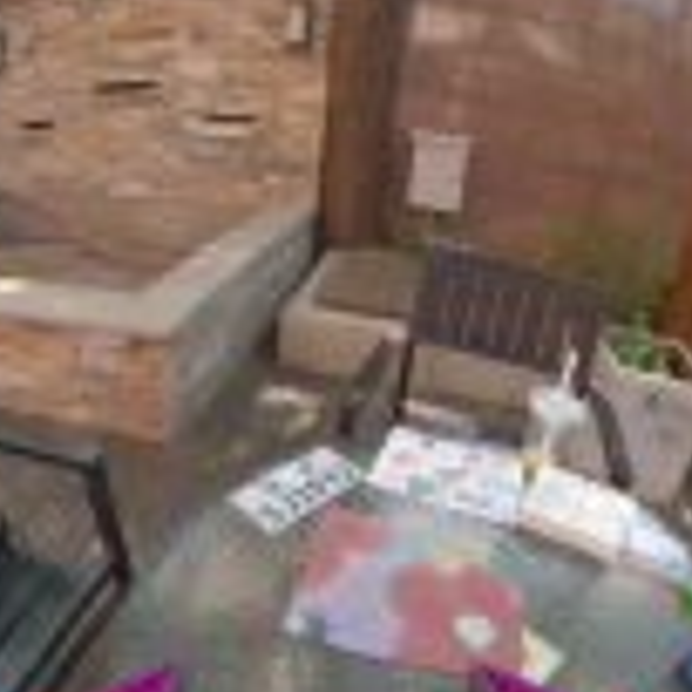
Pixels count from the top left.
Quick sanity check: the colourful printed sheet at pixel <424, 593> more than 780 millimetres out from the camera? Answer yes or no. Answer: no
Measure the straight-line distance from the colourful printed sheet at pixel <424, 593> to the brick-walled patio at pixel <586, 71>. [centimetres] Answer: 332.9
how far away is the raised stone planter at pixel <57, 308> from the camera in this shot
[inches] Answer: 74.2
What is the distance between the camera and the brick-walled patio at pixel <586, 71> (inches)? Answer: 117.9
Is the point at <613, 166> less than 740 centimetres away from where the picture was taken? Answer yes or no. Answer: yes
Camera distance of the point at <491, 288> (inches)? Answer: 56.9
